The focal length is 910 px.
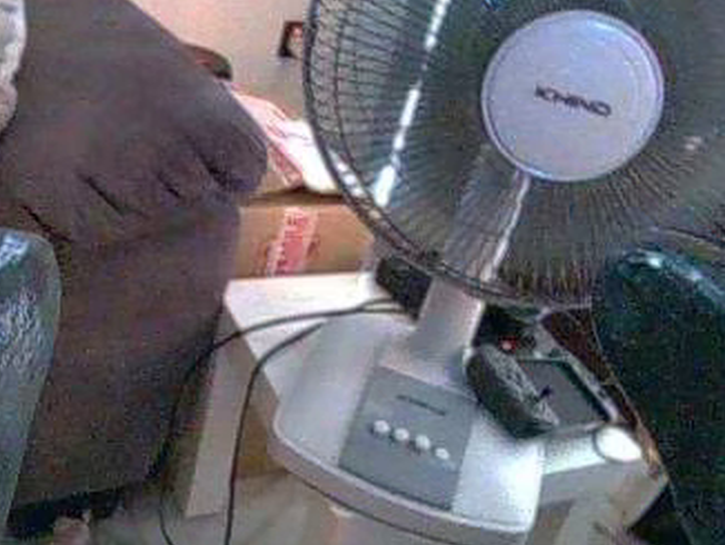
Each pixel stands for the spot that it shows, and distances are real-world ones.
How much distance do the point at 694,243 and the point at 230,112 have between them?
80.8 centimetres

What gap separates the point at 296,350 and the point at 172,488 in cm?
33.6

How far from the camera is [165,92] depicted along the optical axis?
2.814 feet

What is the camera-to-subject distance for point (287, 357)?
0.929m

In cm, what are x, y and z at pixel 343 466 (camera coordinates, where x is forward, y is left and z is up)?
(79.0, 1.8, -16.7)

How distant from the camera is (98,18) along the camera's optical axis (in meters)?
0.969

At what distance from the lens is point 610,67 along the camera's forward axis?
0.547 m

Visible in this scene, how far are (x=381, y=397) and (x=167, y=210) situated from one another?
267 millimetres

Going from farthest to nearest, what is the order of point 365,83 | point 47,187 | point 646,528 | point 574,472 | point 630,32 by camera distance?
point 646,528, point 574,472, point 47,187, point 365,83, point 630,32

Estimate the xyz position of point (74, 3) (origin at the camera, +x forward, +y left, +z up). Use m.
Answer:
(0.997, 0.337, 0.316)

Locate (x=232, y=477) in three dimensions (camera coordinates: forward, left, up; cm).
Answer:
(113.7, 16.6, -25.7)

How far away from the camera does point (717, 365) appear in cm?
8.4

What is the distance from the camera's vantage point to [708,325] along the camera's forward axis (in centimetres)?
8.5

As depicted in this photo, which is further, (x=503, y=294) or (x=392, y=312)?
(x=392, y=312)

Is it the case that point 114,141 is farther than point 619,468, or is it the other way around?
point 619,468

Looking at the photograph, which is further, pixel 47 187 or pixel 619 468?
pixel 619 468

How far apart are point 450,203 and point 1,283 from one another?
1.956 ft

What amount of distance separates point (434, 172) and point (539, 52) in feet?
0.450

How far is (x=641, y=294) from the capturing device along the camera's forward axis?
0.323 feet

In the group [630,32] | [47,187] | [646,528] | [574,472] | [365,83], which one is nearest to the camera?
[630,32]

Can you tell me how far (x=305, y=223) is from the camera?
1.074 meters

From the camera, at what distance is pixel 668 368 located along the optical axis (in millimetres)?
93
